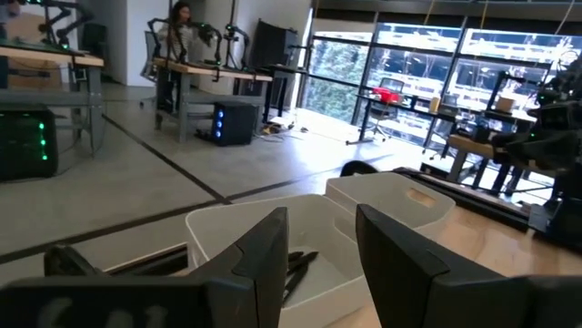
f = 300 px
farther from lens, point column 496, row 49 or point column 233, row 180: point column 496, row 49
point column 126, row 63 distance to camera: 458cm
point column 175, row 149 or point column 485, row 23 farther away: point column 485, row 23
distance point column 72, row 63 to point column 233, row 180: 141cm
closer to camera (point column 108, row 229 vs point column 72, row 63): point column 108, row 229
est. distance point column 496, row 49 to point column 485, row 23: 37cm
